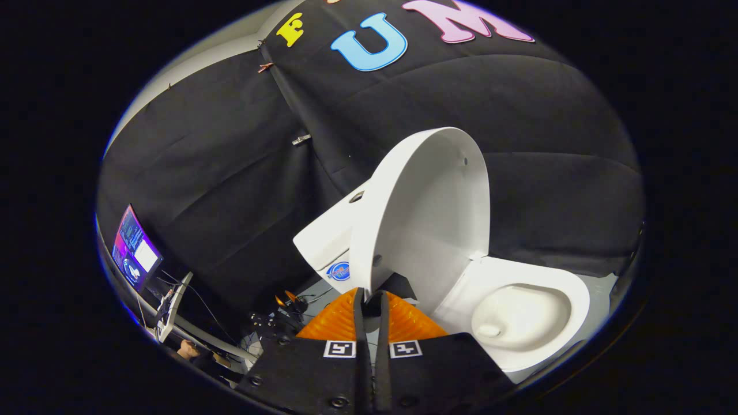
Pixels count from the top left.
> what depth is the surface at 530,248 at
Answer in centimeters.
57.6
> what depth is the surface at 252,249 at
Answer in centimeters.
91.2
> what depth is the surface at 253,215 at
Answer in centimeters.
90.1
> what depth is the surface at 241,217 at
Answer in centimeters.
85.7
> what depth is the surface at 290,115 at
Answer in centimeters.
95.6
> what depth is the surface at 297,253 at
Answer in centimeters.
110.0
